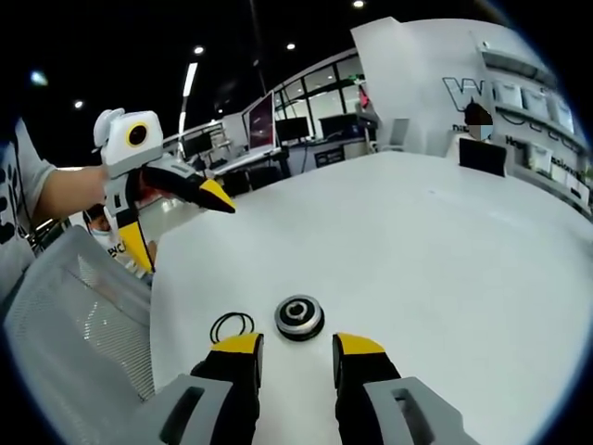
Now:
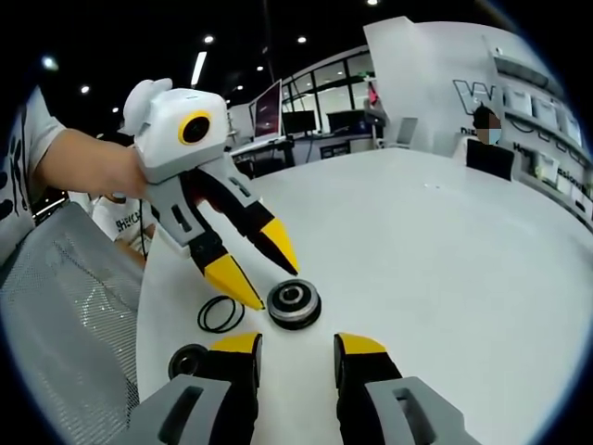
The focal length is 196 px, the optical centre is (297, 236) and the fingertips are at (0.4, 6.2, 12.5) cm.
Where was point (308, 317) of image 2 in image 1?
[312, 329]
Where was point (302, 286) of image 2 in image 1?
[306, 302]
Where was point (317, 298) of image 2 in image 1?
[320, 312]
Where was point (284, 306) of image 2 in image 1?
[291, 320]
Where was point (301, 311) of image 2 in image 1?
[306, 325]
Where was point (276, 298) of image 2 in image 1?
[283, 313]
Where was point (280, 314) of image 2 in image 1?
[287, 328]
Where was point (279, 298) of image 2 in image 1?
[285, 313]
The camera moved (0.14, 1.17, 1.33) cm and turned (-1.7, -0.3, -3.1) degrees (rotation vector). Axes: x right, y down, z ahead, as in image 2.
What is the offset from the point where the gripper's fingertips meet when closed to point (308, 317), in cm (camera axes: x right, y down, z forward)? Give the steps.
In image 1: (312, 329)
Lens distortion: small
Corrected for the turn = (312, 329) rotated by (1.7, 0.3, 3.1) degrees = (308, 323)
Shift in y = 323 - 317 = 6 px, too small to triangulate
Depth ≈ 13.9 cm
Right of the camera ≈ 0.8 cm
Down from the camera ≈ 6.0 cm
From the fingertips = (right, down, depth) - fingertips = (0.8, 6.0, 13.9) - (0.4, 6.2, 12.5) = (0.4, -0.2, 1.4) cm
Would the fingertips close on that exact spot? maybe
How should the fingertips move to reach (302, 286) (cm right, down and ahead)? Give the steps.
In image 1: (306, 302)
Lens distortion: small
Corrected for the turn = (306, 302) rotated by (1.7, 0.3, 3.1) degrees = (304, 296)
Shift in y = 296 - 286 = 10 px
Pixels from centre = 296 - 236 = 60 px
Depth = (focal length × move down - pixels from centre × move ahead) / shift = (196 × 1.17 - 60 × 1.33) / 10 = (229.32 - 79.8) / 10 = 149.52 / 10 = 15.0 cm
Right of the camera = (x - centre x) × depth / focal length = (302 - 297) × 15.0 / 196 = 0.4 cm
Down from the camera = (y - centre y) × depth / focal length = (286 - 236) × 15.0 / 196 = 3.8 cm
From the fingertips = (right, down, depth) - fingertips = (0.4, 3.8, 15.0) - (0.4, 6.2, 12.5) = (0.0, -2.4, 2.5) cm
Would the fingertips close on that exact spot? no
